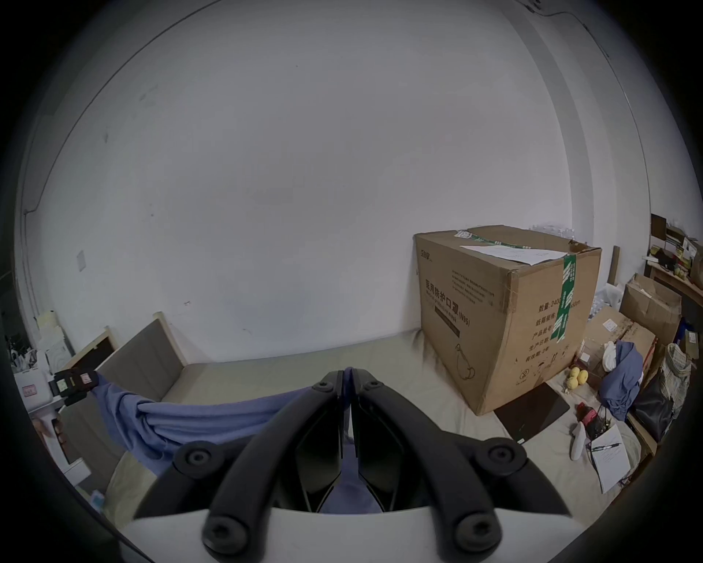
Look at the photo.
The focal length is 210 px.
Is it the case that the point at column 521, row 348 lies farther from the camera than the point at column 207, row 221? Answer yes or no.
No.
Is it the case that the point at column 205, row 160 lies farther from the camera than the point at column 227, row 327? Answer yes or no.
No.
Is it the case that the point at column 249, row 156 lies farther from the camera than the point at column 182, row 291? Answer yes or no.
No.
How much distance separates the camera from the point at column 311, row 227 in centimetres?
I'd say 89.1 cm.
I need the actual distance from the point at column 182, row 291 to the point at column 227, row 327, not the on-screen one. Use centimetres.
Somewhere around 33.8 cm.
